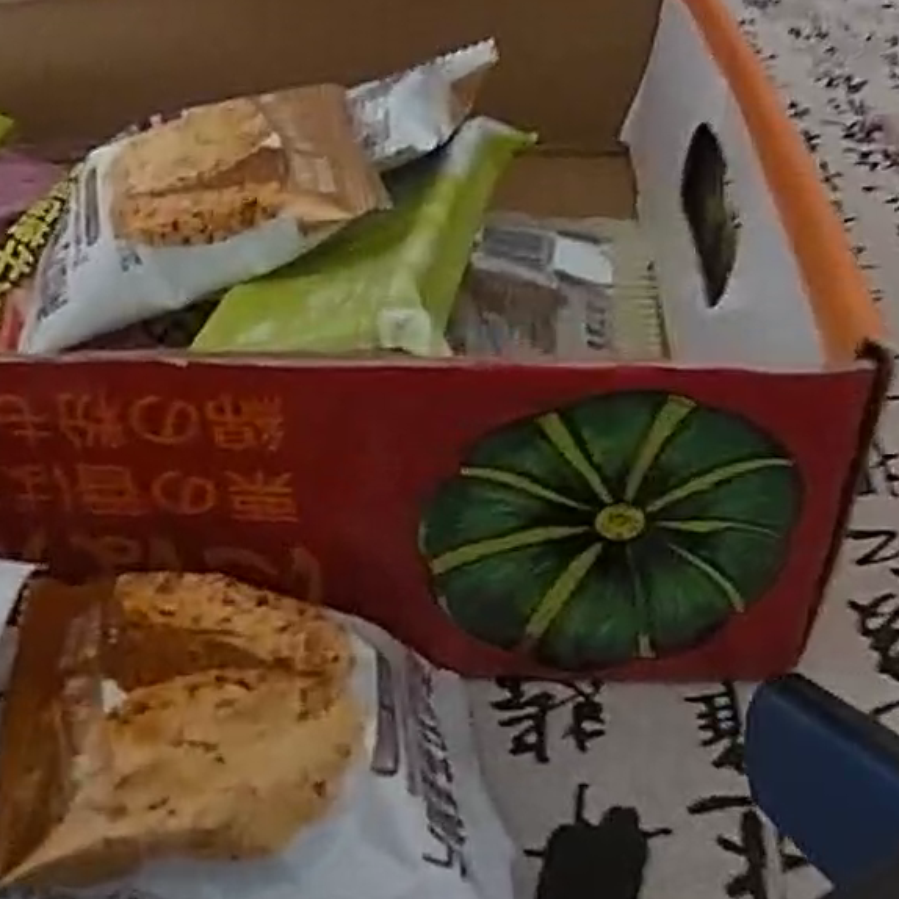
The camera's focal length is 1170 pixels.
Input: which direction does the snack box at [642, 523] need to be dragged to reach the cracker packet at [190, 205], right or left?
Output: left
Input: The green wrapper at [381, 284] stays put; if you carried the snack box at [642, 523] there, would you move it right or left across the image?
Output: left
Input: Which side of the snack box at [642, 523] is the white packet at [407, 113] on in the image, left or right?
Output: left
